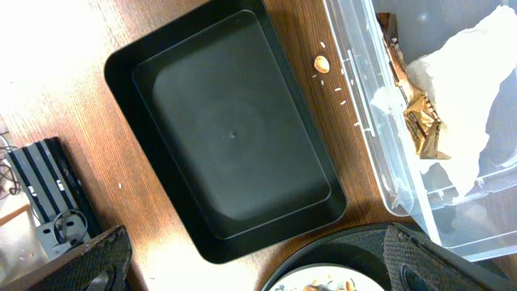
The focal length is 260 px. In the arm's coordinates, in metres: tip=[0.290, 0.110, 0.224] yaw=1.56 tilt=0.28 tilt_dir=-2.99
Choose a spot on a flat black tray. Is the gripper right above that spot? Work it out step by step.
Flat black tray: pixel (234, 137)
Spot straight below the gripper: (267, 140)
Offset right in the image: about -0.040 m
Offset up in the image: about 0.002 m
Image right, in the arm's axes = (cos(yaw), sin(yaw)) = (cos(1.56), sin(1.56)) = (0.011, 1.000)
Image up, in the arm's axes = (-sin(yaw), cos(yaw)) = (-1.000, 0.011)
Move = offset right * image right + offset up * image up = -0.040 * (0.011, 1.000) + 0.002 * (-1.000, 0.011) = (-0.002, -0.040) m
Target = tip + move = (0.290, 0.110) + (-0.002, -0.040) = (0.288, 0.070) m
Length of the move = sqrt((-0.002)^2 + (-0.040)^2) = 0.040 m
Lined up (within 0.02 m)? 0.040 >= 0.02, so no
